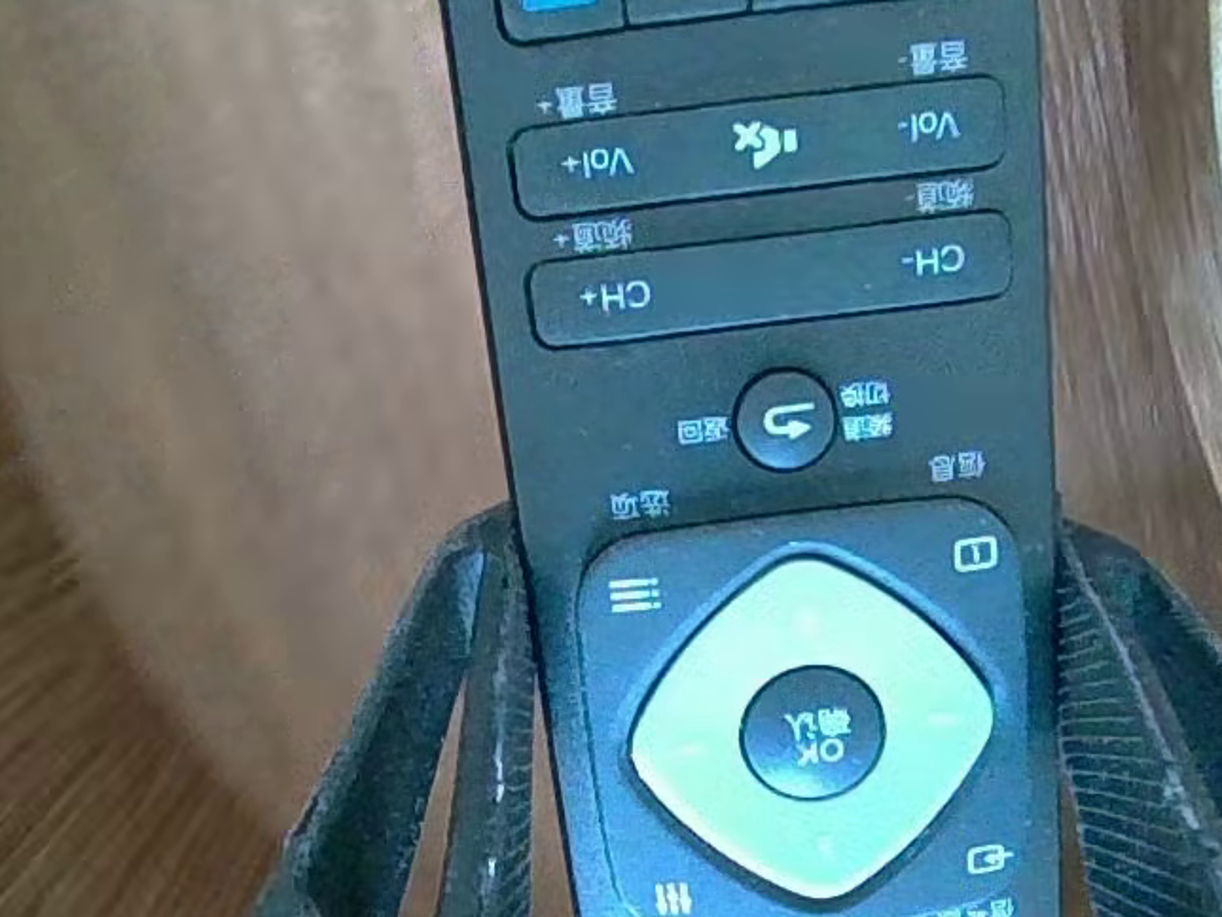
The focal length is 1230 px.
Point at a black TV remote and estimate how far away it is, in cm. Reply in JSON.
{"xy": [753, 67], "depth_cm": 10.3}
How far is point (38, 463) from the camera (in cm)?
21.8
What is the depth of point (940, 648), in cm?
10.9
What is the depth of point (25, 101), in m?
0.208
